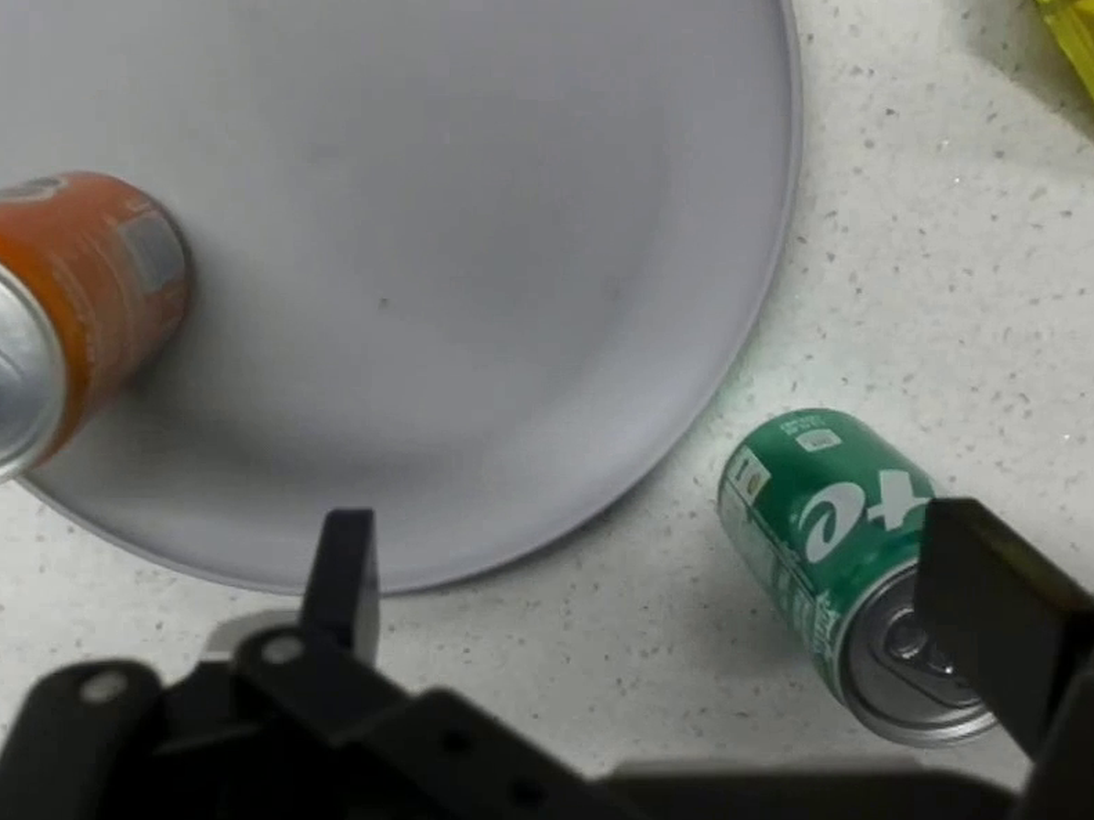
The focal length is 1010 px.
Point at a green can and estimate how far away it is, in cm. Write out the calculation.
Location: (827, 495)
Edges: (769, 421), (981, 732)
Apparent size = sqrt((981 - 769)^2 + (732 - 421)^2) = 376 px
Physical size ≈ 10.8 cm
Distance from the camera = focal length * physical size / apparent size = 1010 * 10.8 / 376 = 29.0 cm
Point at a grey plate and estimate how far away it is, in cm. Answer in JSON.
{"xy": [458, 140], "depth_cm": 29.0}
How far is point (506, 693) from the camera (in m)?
0.355
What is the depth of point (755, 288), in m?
0.301
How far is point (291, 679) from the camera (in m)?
0.111
